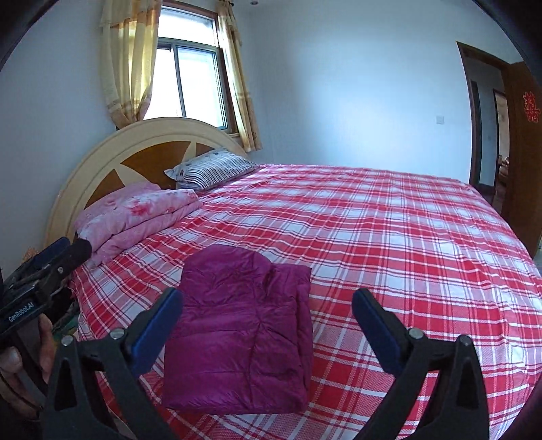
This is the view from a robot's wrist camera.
Query: Quick one: depth of the spot at (242, 387)?
Result: 189mm
Query: What depth would a depth sensor at the camera report for the spot at (187, 210)?
Result: 899mm
Query: How far would I have to move to get from the spot at (383, 290) to the spot at (350, 389) in a straight line?
Result: 220mm
Query: How far into the scene is the spot at (350, 389), counting from the camera?
Result: 211mm
Query: For this image, determine the depth of the spot at (103, 287).
Result: 456mm
